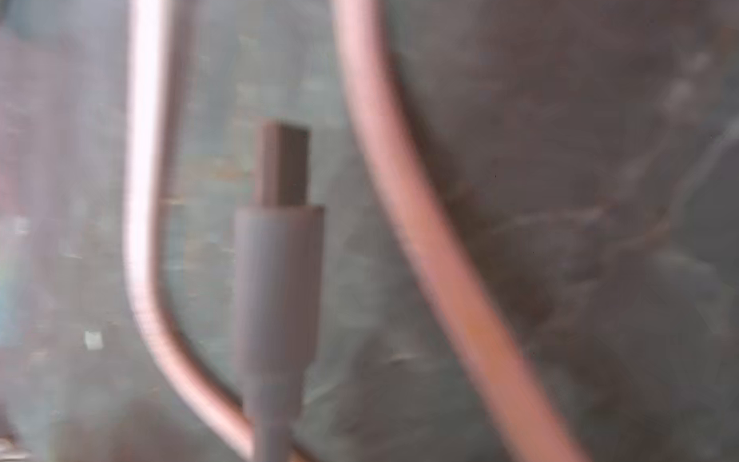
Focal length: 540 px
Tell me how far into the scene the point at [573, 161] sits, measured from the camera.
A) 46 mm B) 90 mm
B
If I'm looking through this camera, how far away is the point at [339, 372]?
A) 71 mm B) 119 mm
B
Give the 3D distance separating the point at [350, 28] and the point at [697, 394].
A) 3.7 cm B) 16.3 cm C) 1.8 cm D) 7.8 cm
D
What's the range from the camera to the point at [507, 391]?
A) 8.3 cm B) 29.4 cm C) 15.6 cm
A
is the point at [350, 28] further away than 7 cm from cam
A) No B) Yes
B
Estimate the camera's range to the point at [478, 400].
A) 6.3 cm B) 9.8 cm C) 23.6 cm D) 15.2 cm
B
